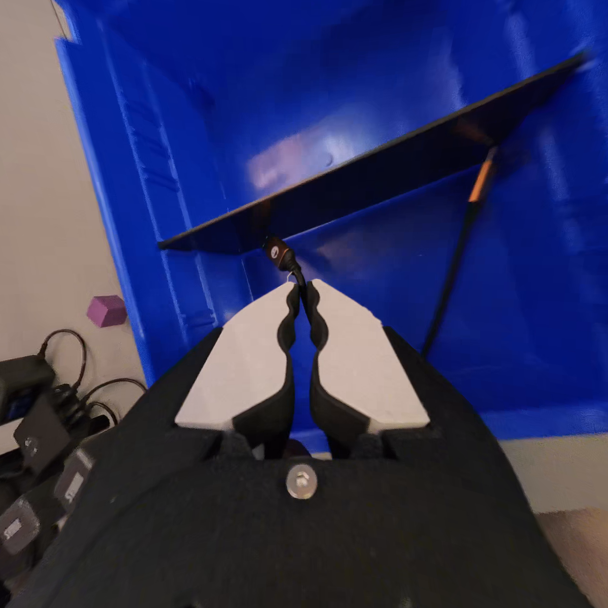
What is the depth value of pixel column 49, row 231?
12.2 inches.

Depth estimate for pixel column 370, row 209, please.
7.3 inches.

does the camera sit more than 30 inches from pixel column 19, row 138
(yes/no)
No.

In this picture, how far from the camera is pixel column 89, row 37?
5.6 inches.

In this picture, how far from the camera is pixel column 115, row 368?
11.6 inches.

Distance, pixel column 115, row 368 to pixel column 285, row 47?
13.9 inches.

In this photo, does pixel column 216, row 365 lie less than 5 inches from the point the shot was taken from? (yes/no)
Yes.

